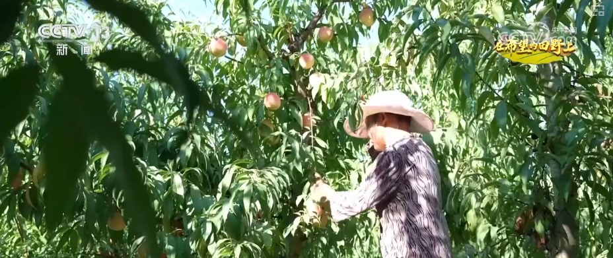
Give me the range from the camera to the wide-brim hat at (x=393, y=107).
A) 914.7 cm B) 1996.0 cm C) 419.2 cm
C)
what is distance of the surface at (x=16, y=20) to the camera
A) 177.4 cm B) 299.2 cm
A)
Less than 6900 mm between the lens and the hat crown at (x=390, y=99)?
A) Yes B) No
A)
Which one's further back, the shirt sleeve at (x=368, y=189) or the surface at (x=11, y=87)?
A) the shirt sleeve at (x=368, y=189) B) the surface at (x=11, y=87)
A)
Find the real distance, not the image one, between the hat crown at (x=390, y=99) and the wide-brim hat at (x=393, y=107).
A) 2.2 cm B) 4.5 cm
B)
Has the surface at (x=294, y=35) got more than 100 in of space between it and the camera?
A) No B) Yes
B)
